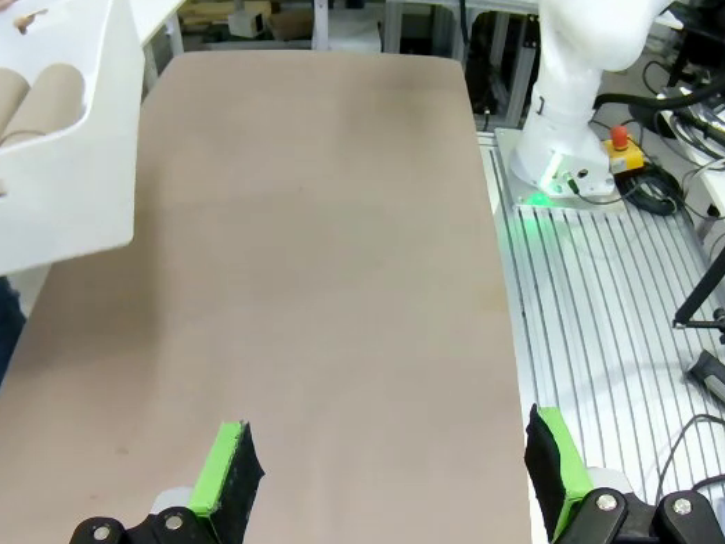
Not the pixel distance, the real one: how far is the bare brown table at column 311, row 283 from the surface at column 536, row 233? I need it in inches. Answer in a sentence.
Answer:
The actual distance between the bare brown table at column 311, row 283 and the surface at column 536, row 233 is close to 18.1in.
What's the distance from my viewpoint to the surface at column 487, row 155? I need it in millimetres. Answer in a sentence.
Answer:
The surface at column 487, row 155 has a depth from the camera of 989mm.
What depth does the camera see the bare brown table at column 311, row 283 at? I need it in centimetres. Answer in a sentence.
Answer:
The range from the camera to the bare brown table at column 311, row 283 is 59.5cm.
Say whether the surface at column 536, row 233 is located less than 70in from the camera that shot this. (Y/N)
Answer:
Y
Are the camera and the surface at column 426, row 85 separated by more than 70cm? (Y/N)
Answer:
Y
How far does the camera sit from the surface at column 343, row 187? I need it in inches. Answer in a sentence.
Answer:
The surface at column 343, row 187 is at a depth of 27.7in.
